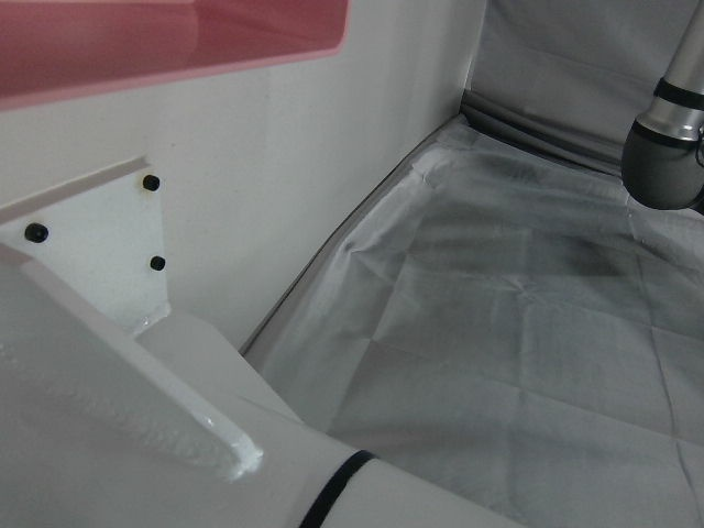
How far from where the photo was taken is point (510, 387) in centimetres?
60.1

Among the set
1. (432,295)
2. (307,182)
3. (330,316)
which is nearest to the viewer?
(307,182)

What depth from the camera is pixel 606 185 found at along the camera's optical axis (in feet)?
3.801

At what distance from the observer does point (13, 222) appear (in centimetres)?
24.7

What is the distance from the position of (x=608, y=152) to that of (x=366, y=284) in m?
0.834

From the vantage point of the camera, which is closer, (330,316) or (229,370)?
(229,370)

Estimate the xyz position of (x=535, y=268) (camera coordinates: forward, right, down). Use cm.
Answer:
(82.0, 29.3, 0.8)

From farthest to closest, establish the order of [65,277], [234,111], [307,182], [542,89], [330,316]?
1. [542,89]
2. [330,316]
3. [307,182]
4. [234,111]
5. [65,277]

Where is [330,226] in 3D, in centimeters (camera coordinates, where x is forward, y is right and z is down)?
(70.0, -3.2, -5.2)

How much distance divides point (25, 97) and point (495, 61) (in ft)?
4.113

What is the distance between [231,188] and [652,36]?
3.483 ft

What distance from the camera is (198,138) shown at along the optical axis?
371 millimetres

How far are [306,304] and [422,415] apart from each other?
0.192 metres

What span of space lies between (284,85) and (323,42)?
17.1 cm

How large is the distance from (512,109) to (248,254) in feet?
3.246

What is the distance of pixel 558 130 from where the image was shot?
4.050 feet

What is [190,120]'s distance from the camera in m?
0.356

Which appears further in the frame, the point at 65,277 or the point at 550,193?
the point at 550,193

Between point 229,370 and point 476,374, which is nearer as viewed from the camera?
point 229,370

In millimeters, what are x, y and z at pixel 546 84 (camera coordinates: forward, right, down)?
(1209, 459, -429)

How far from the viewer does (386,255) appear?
0.762m

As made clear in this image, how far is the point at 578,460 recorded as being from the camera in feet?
1.756

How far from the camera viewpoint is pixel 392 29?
0.670 metres
